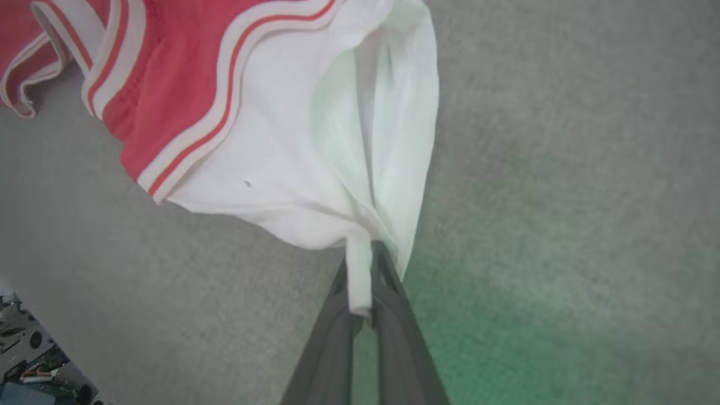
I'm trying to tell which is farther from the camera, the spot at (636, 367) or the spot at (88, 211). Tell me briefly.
Probably the spot at (88, 211).
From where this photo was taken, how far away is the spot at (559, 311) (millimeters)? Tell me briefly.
Estimated at 104 millimeters.
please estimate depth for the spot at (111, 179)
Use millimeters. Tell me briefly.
150 millimeters.
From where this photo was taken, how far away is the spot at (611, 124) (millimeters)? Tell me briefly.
About 119 millimeters from the camera.
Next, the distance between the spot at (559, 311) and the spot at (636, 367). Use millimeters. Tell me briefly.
They're about 32 millimeters apart.
